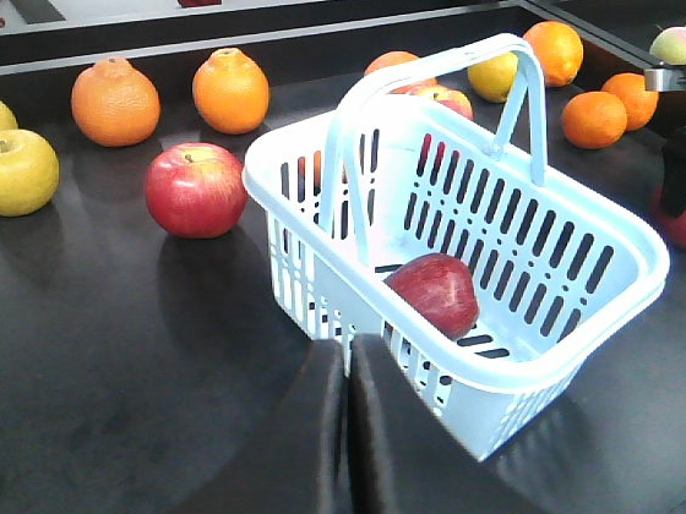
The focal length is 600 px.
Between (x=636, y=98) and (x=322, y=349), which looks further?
(x=636, y=98)

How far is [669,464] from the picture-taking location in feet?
1.474

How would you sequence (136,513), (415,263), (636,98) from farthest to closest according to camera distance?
(636,98), (415,263), (136,513)

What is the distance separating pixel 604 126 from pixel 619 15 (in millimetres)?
484

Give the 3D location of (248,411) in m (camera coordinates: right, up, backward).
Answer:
(-0.071, -0.115, -0.456)

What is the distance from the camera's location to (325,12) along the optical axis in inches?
36.79

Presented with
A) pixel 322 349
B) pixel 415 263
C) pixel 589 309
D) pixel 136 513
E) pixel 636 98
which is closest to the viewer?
pixel 322 349

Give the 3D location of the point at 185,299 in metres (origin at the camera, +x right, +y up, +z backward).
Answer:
(-0.138, -0.037, -0.534)

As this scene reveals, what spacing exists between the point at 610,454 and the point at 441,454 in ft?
1.427

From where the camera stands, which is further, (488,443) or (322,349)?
(488,443)

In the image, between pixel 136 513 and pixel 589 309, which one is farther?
pixel 589 309

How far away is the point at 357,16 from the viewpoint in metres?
0.967

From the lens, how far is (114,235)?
59.0 cm

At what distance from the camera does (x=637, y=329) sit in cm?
54.7

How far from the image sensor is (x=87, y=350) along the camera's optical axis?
48.6 centimetres

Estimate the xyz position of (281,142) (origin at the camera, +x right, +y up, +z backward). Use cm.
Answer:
(-4.8, 8.8, -46.1)

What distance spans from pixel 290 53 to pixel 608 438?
2.023 ft

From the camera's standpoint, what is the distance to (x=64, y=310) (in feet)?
1.690

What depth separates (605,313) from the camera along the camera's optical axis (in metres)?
0.357

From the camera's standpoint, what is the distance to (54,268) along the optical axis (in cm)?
55.0

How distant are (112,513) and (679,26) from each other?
1.279 meters

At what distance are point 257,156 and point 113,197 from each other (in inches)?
10.24

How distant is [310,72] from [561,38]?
1.183 ft
